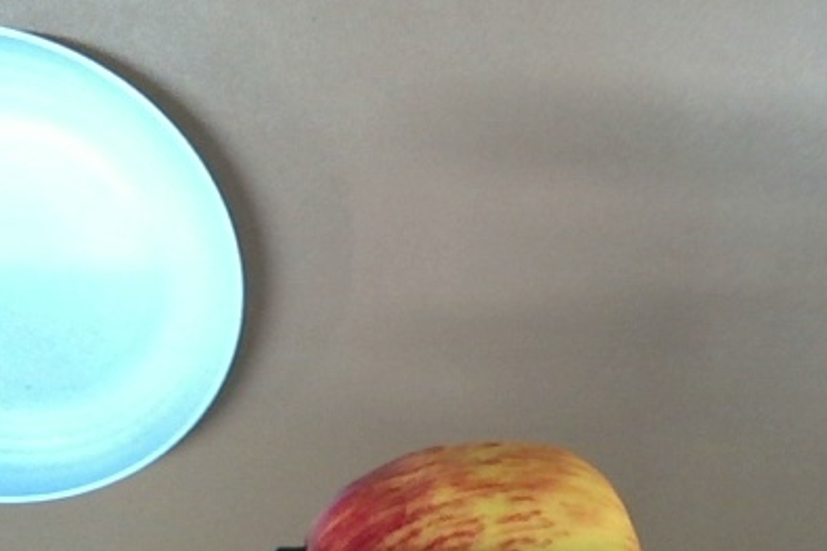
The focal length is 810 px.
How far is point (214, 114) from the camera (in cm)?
34.4
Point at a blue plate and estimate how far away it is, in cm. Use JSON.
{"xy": [49, 267], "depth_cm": 34.6}
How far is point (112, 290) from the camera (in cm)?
35.3
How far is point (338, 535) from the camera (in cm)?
14.2
